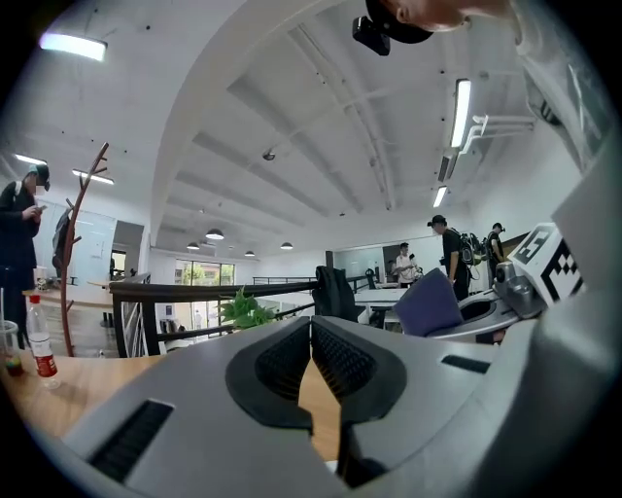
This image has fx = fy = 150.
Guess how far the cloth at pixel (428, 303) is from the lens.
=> About 0.4 ft
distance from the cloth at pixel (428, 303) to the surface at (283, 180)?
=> About 14.2 ft
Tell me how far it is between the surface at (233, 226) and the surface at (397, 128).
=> About 20.6 ft
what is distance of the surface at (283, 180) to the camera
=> About 12.8 ft
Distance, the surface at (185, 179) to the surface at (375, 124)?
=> About 15.0 ft
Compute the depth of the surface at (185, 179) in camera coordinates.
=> About 10.0 ft
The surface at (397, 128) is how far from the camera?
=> About 6.5 ft
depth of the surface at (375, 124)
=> About 6.2 ft
